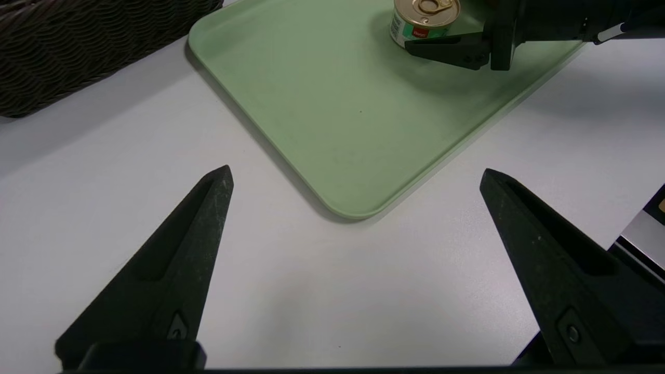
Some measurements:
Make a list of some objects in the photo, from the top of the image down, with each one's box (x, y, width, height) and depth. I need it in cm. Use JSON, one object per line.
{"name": "green tray", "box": [189, 0, 391, 219], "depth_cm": 31.4}
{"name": "dark brown wicker basket", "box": [0, 0, 223, 117], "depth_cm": 26.1}

